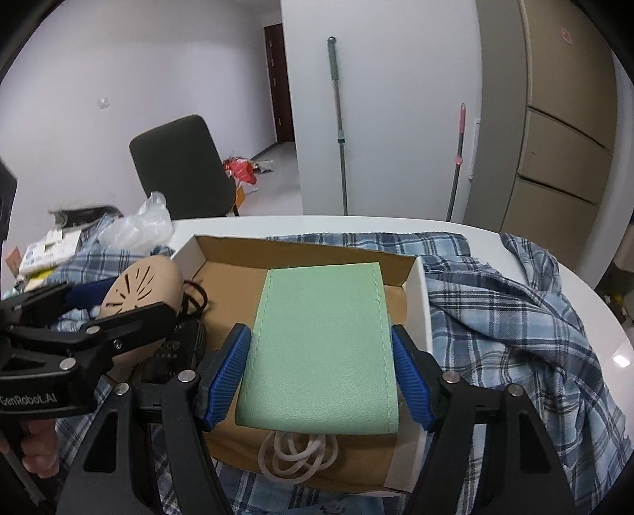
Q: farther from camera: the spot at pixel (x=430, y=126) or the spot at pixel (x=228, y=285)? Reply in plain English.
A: The spot at pixel (x=430, y=126) is the more distant one.
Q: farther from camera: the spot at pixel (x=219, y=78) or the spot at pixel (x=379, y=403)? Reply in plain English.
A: The spot at pixel (x=219, y=78) is the more distant one.
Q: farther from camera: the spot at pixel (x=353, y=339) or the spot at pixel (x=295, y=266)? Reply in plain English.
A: The spot at pixel (x=295, y=266) is the more distant one.
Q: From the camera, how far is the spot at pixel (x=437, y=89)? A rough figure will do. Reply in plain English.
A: Approximately 807 millimeters.
